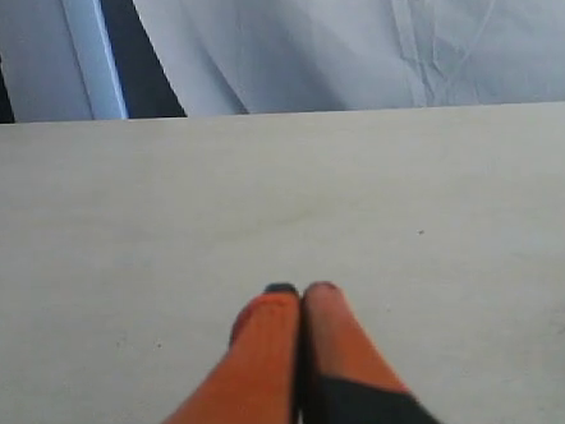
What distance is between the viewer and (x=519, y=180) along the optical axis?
1.786 ft

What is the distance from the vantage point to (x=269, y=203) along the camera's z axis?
54.7 centimetres

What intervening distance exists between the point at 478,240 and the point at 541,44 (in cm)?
39.0

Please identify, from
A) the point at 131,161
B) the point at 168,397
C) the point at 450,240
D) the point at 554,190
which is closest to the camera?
the point at 168,397

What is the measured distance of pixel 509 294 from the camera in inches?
17.09

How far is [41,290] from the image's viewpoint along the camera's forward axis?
0.479m

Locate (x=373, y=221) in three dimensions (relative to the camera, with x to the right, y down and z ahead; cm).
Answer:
(7.5, 0.8, 51.4)

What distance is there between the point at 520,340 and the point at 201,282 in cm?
22.2

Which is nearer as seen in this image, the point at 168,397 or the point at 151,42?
the point at 168,397

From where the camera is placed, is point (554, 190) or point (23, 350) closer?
point (23, 350)

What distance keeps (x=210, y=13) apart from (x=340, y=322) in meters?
0.737

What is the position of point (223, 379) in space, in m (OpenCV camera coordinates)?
(-0.008, 0.022, 0.084)

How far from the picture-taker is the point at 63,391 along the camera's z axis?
0.400 m

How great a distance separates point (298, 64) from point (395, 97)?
0.439 ft

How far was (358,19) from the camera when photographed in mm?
757

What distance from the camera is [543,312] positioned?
1.374 feet

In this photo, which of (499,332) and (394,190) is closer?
(499,332)

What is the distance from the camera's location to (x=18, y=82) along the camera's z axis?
965 mm

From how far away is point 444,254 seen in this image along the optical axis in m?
0.473

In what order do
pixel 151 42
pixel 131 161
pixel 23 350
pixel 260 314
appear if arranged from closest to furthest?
pixel 260 314, pixel 23 350, pixel 131 161, pixel 151 42

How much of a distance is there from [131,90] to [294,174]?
55.9 centimetres

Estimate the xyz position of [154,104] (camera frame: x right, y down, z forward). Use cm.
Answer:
(-21.4, -18.0, 104.1)

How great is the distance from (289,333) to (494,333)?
0.344 metres
